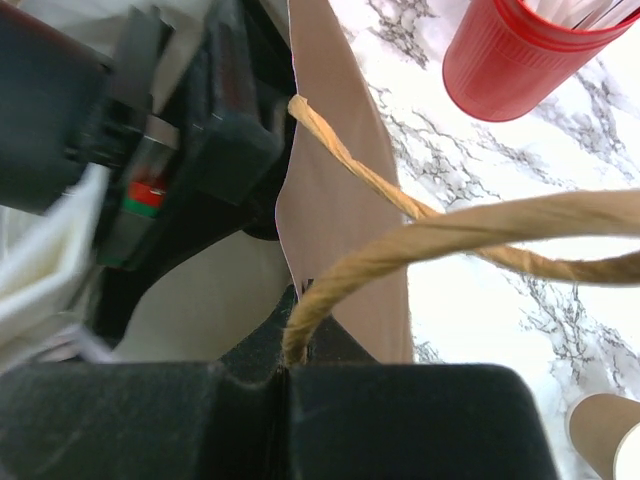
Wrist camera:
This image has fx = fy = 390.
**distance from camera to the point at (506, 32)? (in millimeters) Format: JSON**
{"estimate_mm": 271}

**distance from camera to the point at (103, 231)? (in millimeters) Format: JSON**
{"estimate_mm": 106}

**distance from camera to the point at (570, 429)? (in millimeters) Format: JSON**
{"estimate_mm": 362}

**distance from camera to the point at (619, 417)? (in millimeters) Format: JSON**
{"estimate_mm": 307}

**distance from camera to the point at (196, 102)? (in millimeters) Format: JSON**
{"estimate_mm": 98}

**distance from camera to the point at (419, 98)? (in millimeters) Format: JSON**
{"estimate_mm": 399}

